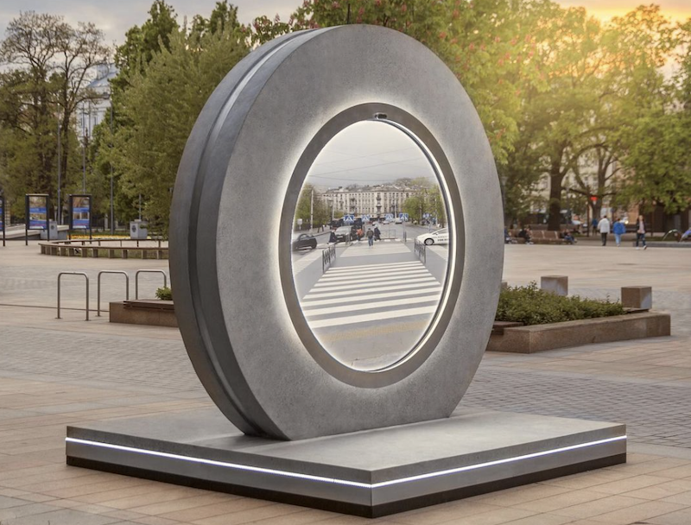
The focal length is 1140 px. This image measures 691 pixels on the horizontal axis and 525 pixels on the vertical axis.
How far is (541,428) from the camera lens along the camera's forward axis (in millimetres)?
7488

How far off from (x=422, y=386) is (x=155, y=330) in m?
9.85

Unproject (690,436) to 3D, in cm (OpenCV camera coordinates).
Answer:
(259, 130, 852)

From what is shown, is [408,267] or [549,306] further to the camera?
[549,306]

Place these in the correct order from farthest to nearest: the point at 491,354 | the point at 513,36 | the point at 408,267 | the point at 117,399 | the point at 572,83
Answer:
the point at 572,83
the point at 513,36
the point at 491,354
the point at 117,399
the point at 408,267

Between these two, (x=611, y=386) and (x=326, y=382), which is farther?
(x=611, y=386)

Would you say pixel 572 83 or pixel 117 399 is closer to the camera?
pixel 117 399

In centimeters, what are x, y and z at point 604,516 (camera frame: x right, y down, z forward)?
(139, 137, 611)

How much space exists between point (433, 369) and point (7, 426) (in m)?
3.43

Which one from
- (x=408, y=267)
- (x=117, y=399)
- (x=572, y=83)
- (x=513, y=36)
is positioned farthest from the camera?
(x=572, y=83)

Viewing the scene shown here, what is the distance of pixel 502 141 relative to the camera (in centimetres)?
2512

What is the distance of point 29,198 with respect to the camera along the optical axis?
59.7 metres

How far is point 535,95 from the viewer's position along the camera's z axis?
2495 inches

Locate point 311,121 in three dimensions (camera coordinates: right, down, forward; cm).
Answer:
(-22, -90, 724)

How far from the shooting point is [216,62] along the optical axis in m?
36.0

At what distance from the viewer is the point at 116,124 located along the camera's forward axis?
75875 mm

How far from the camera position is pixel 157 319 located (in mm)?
17703

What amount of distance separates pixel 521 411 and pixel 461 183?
239cm

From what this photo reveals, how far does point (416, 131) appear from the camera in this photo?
793 centimetres

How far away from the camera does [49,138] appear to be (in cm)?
7600

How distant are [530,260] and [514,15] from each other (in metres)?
12.7

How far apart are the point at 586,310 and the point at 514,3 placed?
4191cm

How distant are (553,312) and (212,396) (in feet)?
29.4
